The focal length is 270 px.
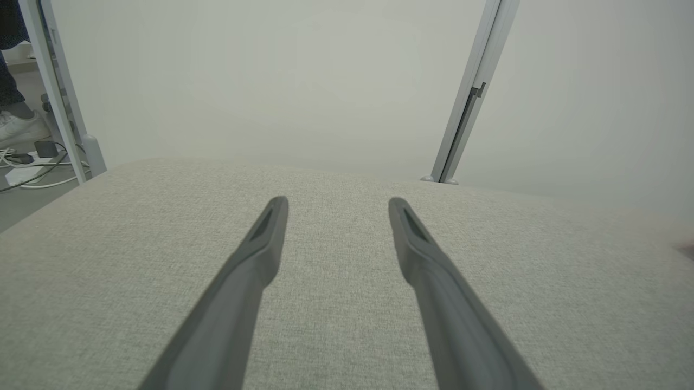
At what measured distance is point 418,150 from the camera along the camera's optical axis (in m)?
0.711

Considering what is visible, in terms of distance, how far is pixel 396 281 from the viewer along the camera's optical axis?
23.6cm

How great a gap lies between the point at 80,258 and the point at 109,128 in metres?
0.663

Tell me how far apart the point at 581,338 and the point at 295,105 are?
0.642 metres

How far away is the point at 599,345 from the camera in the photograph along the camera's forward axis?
0.202 meters

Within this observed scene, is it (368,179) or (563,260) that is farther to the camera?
(368,179)

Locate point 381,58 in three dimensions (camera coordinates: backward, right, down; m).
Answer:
(-0.601, 0.081, -0.296)

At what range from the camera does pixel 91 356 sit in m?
0.159

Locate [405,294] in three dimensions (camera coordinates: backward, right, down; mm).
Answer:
(-225, 50, 91)

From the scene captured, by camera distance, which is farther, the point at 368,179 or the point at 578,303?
the point at 368,179

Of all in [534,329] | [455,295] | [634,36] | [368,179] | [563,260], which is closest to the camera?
[455,295]

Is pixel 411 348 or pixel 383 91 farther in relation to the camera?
pixel 383 91

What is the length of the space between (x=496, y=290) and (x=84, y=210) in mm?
437

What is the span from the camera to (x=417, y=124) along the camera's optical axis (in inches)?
26.61

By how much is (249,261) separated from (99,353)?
0.178 m

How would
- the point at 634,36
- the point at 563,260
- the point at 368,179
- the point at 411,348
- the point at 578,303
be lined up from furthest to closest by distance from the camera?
the point at 634,36 → the point at 368,179 → the point at 563,260 → the point at 578,303 → the point at 411,348

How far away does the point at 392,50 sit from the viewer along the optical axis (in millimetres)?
591

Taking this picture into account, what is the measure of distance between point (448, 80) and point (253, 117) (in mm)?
486

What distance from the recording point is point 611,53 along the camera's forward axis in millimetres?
576

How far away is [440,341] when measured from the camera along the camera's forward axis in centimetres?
6.2

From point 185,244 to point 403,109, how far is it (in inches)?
22.12

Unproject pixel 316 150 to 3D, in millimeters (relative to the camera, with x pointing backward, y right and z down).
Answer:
(-717, -81, -101)

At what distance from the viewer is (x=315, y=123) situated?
0.680m
